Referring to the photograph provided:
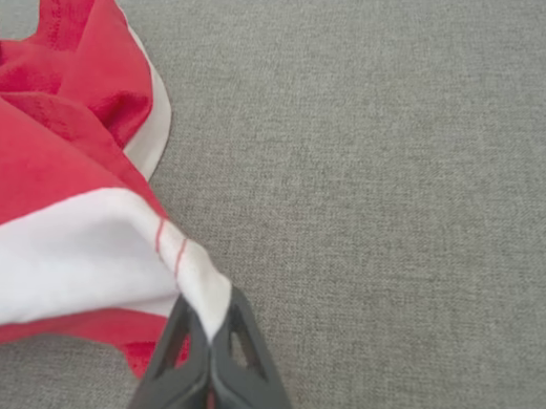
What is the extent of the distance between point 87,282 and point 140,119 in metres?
0.09

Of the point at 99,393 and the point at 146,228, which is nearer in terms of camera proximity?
the point at 146,228

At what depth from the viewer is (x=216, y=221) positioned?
0.565 feet

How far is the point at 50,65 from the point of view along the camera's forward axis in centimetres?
19.9

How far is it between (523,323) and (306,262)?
0.202 feet

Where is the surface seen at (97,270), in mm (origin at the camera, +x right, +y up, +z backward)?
(-37, -14, -105)

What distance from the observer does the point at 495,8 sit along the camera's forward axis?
0.24 m

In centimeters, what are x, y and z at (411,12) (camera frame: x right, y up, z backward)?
(6.1, 8.5, -24.1)

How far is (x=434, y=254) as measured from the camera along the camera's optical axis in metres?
0.16

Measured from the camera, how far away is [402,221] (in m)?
0.17

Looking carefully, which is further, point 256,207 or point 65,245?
point 256,207

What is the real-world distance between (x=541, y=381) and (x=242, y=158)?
11.5 centimetres

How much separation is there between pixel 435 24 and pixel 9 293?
0.20 metres

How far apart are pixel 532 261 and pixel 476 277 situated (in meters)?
0.02

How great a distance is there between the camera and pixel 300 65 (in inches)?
8.72

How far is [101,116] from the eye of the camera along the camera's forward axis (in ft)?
0.57

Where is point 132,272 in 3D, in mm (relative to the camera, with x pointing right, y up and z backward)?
(-29, -14, -104)

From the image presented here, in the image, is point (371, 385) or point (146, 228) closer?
point (146, 228)

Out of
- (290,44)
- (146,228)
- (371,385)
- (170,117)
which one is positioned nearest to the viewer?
(146,228)

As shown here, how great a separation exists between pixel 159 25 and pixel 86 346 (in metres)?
0.17

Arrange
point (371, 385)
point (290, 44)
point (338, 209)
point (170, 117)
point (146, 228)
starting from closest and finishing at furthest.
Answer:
1. point (146, 228)
2. point (371, 385)
3. point (338, 209)
4. point (170, 117)
5. point (290, 44)

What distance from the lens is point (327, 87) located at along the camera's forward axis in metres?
0.21

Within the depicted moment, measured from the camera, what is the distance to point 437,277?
15.3 cm
